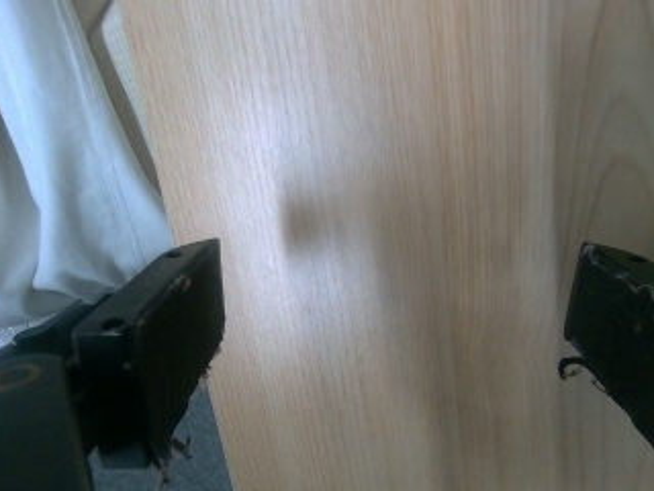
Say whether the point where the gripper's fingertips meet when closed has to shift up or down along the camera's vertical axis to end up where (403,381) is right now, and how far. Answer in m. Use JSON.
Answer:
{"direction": "down", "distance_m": 0.035}

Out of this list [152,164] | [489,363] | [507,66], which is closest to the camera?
[507,66]

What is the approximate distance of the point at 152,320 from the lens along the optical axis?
0.227 ft

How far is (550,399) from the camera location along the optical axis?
12.8 cm

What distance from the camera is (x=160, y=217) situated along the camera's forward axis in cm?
19.0

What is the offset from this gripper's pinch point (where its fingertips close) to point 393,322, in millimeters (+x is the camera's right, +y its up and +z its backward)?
(5, -16, -19)

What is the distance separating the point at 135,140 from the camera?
0.170m

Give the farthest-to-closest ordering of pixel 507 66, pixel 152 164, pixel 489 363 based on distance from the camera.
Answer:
1. pixel 152 164
2. pixel 489 363
3. pixel 507 66

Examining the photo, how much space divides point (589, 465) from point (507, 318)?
0.182 feet

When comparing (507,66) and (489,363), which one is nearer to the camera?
(507,66)

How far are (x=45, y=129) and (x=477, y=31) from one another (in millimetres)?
144

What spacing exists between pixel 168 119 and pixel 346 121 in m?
0.051

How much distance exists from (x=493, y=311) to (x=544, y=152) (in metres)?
0.046

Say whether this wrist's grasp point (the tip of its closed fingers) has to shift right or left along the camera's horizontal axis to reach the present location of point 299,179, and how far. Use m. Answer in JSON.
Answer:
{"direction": "left", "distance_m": 0.022}

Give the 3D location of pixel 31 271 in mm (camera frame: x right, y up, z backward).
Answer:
(-127, -11, -198)

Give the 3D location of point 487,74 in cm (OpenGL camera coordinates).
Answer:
(4.0, 4.3, -10.9)

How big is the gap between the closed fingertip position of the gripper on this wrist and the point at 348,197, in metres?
0.025

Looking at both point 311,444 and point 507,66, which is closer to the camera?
point 507,66

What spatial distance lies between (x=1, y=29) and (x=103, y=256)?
95 millimetres

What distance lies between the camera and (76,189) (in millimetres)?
174

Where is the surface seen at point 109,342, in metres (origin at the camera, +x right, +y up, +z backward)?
(-0.030, -0.013, -0.063)

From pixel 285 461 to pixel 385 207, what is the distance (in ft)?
0.305

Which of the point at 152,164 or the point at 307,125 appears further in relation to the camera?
the point at 152,164

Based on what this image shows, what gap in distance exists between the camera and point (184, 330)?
8.1 centimetres

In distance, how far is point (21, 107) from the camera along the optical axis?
154 millimetres

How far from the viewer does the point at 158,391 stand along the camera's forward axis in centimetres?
7.1

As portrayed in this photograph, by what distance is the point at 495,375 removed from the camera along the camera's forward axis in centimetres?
12.9
